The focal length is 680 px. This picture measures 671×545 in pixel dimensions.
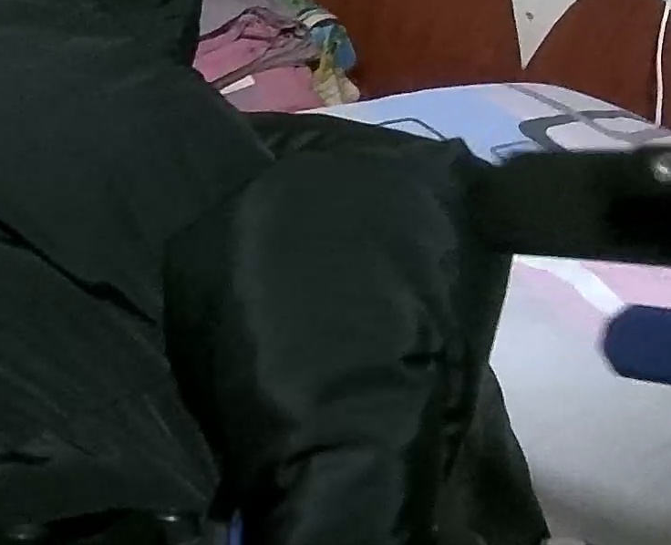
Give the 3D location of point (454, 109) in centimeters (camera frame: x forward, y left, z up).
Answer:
(68.5, -12.3, 16.9)

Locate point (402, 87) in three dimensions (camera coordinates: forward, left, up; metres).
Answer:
(1.415, -0.144, 0.395)

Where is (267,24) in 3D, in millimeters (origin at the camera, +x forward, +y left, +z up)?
(1295, 131, 499)

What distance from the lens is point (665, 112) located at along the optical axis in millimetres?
963

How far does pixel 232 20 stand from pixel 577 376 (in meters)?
1.136

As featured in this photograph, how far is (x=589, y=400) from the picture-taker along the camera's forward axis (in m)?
0.320

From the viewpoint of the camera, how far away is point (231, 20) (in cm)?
127.3

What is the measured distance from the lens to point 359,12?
1.470 metres

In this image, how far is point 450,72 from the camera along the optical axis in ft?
4.273

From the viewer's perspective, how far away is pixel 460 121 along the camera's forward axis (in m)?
0.658

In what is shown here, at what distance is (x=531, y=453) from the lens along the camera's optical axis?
0.934 feet

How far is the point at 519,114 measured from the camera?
0.704 meters

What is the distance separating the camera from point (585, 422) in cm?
30.6
